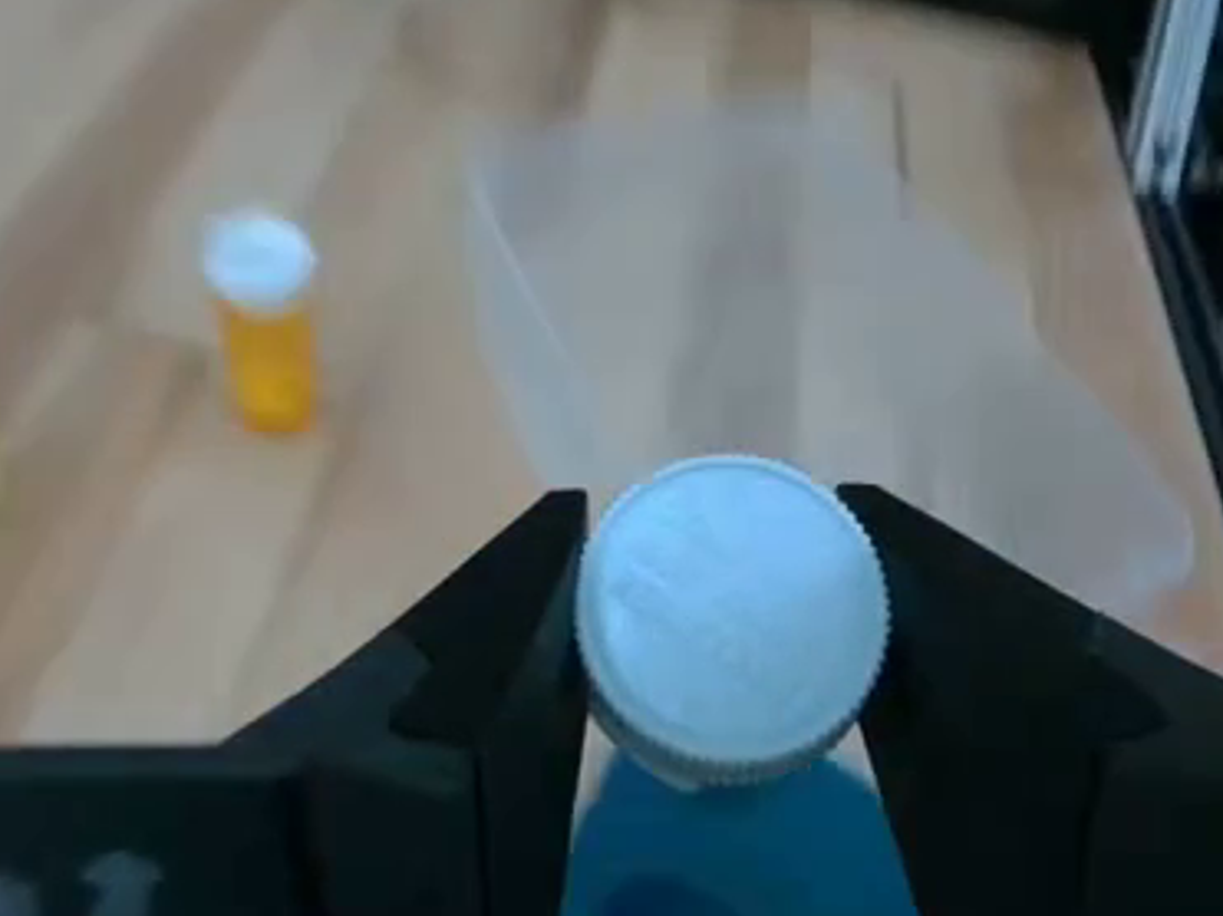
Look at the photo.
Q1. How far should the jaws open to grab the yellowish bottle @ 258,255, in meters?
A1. I'd put it at 0.022 meters.

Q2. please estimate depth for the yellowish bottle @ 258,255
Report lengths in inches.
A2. Somewhere near 10.4 inches.

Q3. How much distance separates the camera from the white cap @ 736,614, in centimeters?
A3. 8.8 centimeters, roughly.

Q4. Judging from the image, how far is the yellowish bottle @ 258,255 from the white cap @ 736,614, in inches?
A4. ~8.1 inches

